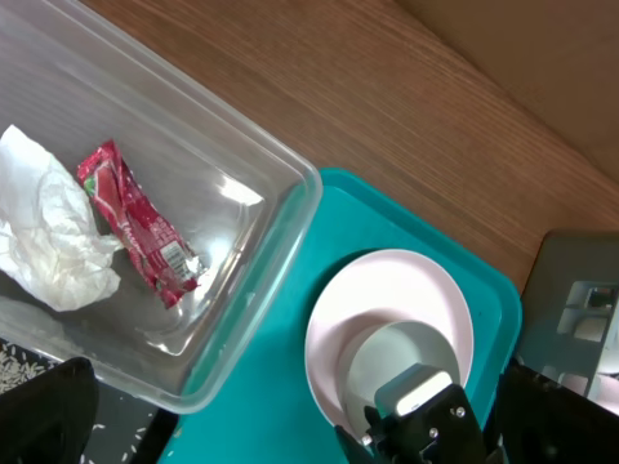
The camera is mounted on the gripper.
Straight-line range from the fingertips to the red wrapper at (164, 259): 25 cm.
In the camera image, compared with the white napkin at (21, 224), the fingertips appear lower.
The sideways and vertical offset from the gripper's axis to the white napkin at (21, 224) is 19 cm to the left and 5 cm down.
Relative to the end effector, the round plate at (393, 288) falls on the right.
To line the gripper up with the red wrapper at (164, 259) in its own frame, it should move 10 cm to the left and 9 cm down.
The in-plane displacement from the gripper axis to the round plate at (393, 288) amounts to 9 cm to the right and 16 cm down.
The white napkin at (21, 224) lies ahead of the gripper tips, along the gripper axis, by 19 cm.
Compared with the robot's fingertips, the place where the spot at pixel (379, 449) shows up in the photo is lower.
